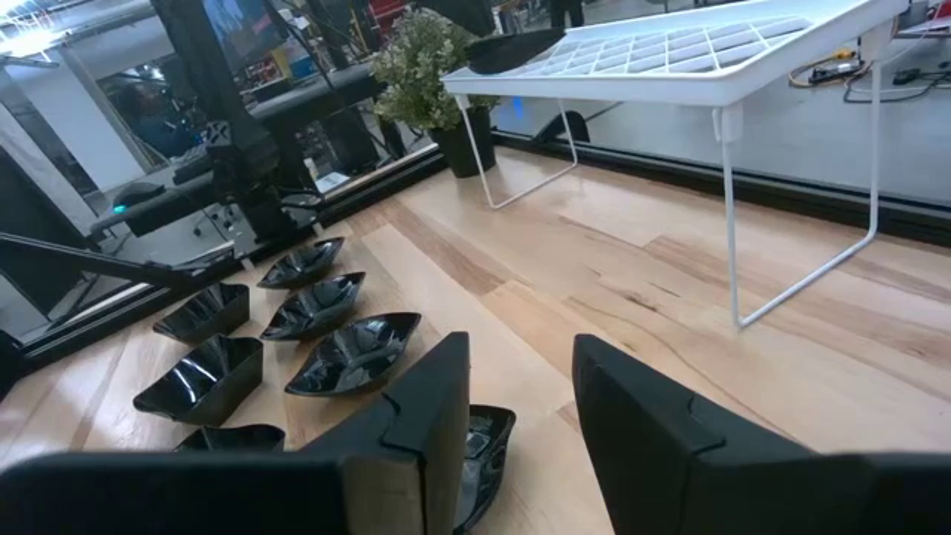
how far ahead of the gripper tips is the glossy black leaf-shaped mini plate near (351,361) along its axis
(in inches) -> approximately 8.4 in
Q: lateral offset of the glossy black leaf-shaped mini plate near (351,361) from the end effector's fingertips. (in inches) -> 4.1 in left
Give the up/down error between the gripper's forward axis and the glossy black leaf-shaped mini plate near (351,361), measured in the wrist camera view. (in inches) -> 5.3 in down
